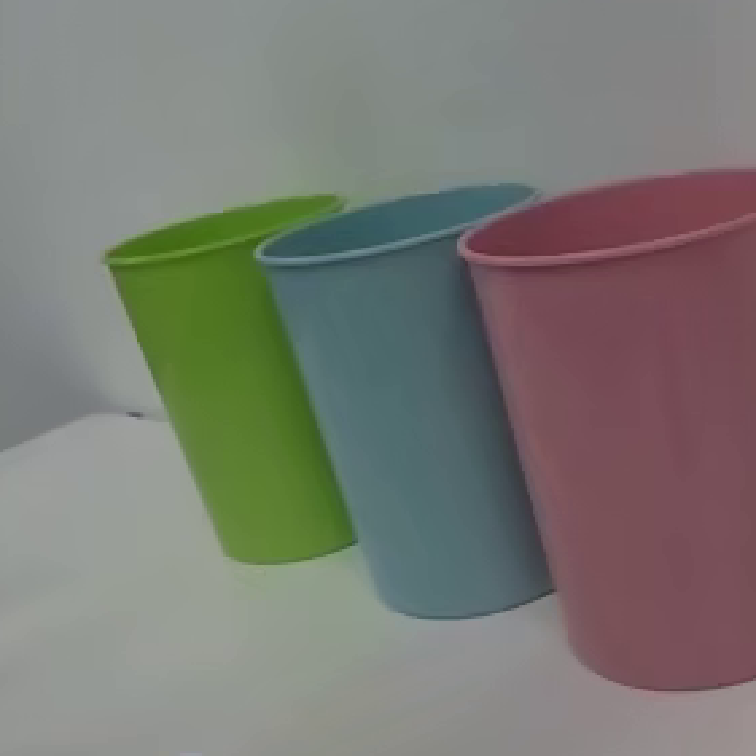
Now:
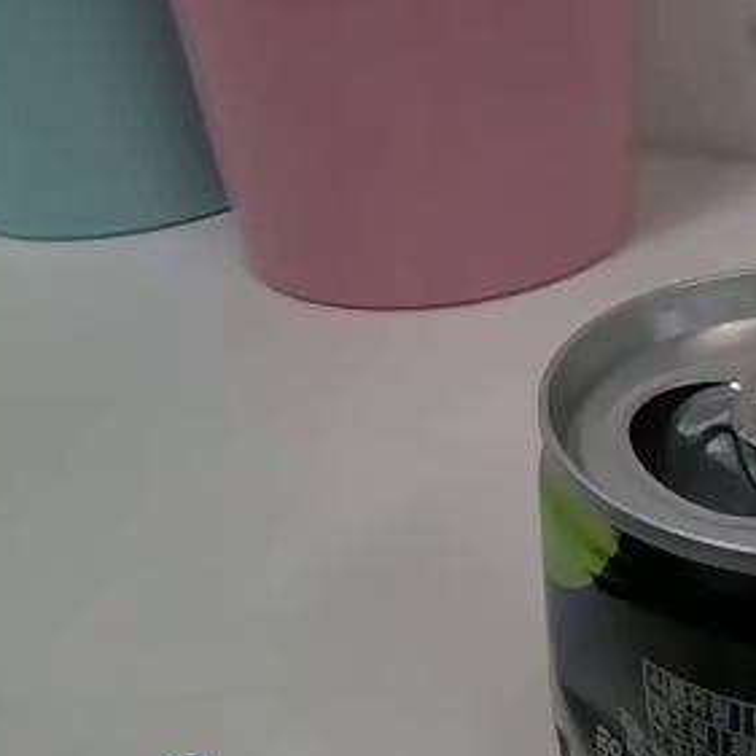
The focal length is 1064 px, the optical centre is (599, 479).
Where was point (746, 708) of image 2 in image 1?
out of view
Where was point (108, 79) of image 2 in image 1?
[480, 522]
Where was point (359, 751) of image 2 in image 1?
out of view
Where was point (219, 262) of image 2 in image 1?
[550, 641]
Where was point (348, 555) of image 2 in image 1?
out of view
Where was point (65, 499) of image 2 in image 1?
out of view
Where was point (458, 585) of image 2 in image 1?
out of view
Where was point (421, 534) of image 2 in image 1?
out of view
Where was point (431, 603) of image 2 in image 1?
out of view
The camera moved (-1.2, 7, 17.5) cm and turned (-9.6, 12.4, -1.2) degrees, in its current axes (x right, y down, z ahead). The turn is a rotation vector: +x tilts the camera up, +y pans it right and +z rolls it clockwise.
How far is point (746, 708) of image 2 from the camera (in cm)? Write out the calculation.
In image 1: out of view, so can't triangulate
Depth ≈ 8.9 cm
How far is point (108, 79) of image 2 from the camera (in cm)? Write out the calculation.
In image 1: (480, 522)
Lens distortion: small
Without the rotation = (480, 522) rotated by (9.6, -12.4, 1.2) degrees = (236, 335)
Shift in y = 335 - 79 = 256 px
Pixels from centre = 335 - 479 = -144 px
Depth = (focal length · move down - pixels from centre · move ahead) / shift = (1064 · 7 - (-144) · 17.5) / 256 = (7448 - (-2520)) / 256 = 9968 / 256 = 38.9 cm
